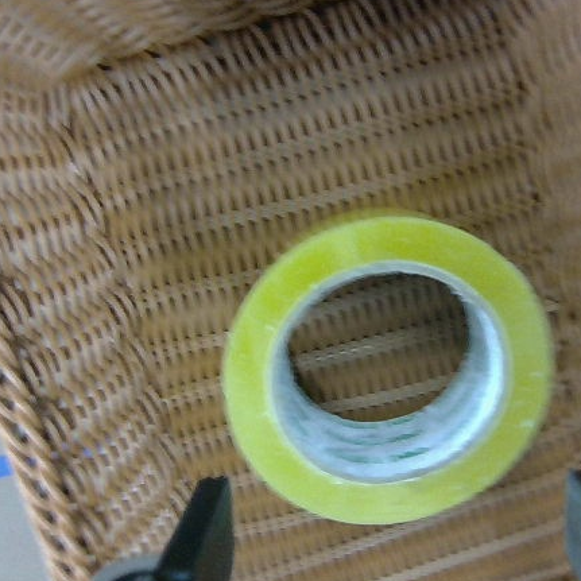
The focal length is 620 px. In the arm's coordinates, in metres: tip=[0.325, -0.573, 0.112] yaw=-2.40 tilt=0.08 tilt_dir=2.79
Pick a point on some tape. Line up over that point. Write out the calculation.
Tape: pixel (406, 468)
Going straight down, the gripper lands at: (366, 371)
Gap right in the picture ~ 0.010 m
Gap up in the picture ~ -0.020 m
Picture right, in the arm's axes = (cos(yaw), sin(yaw)) = (cos(-2.40), sin(-2.40)) = (-0.737, -0.675)
Picture up, in the arm's axes = (-sin(yaw), cos(yaw)) = (0.675, -0.737)
Move = gap right * picture right + gap up * picture up = 0.010 * (-0.737, -0.675) + (-0.020) * (0.675, -0.737) = (-0.021, 0.008) m
Goal = tip + move = (0.325, -0.573) + (-0.021, 0.008) = (0.304, -0.565) m
Distance to move = sqrt((-0.021)**2 + 0.008**2) = 0.022 m
Lined up before moving (within 0.02 m)? 0.022 >= 0.02, so no
